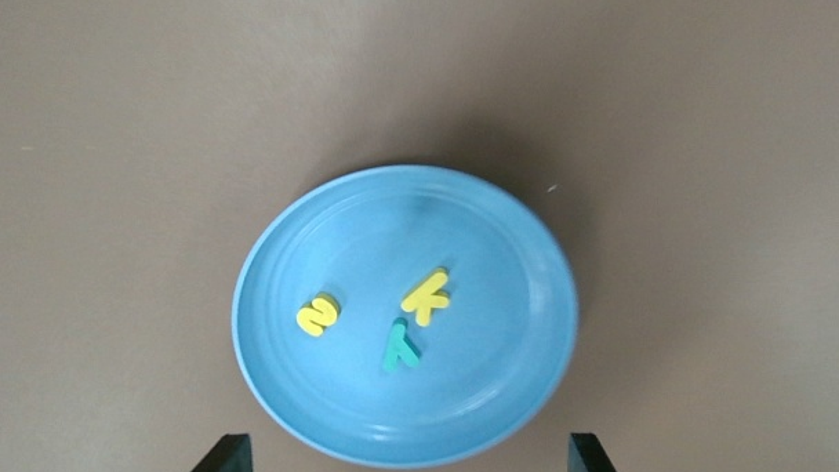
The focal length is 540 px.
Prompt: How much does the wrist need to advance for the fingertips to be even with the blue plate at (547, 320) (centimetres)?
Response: 16.3 centimetres along the approach axis.

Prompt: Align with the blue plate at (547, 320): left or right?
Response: Should be right.

